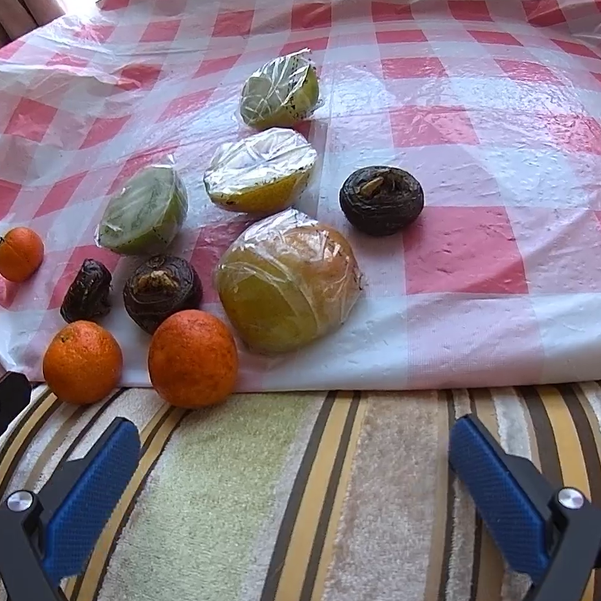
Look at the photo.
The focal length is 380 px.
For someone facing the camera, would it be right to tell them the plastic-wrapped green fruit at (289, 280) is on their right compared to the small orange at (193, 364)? No.
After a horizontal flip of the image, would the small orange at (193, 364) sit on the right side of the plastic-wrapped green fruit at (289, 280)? Yes.
